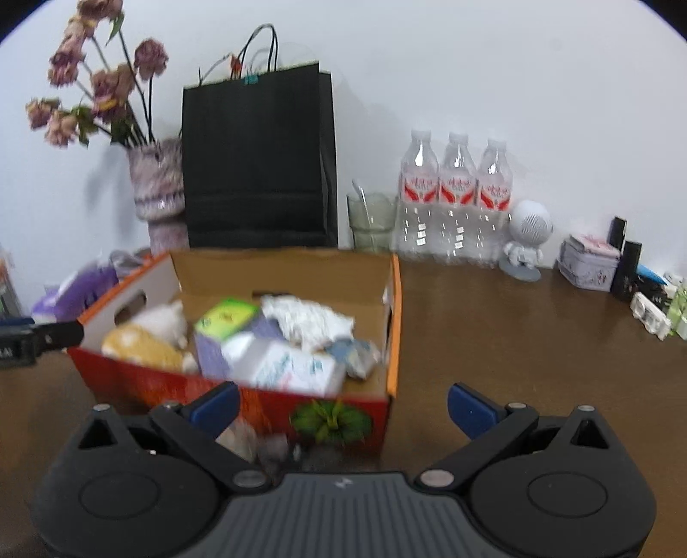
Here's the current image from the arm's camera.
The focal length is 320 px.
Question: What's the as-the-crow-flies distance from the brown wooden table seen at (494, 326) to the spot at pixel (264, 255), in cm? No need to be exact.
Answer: Around 31 cm, point to point.

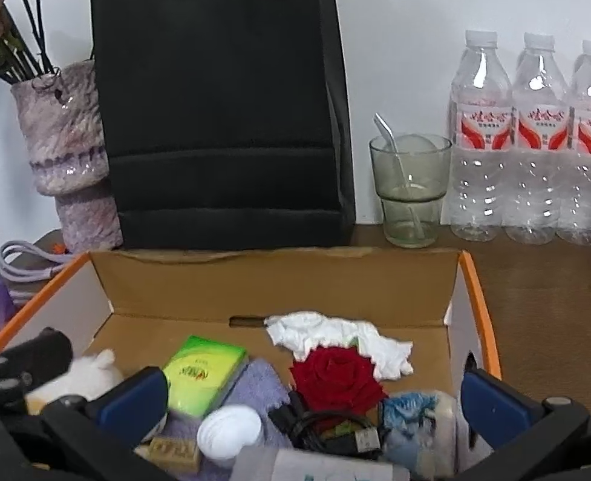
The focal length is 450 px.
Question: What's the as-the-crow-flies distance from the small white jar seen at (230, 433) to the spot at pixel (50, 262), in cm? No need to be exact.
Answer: Around 43 cm, point to point.

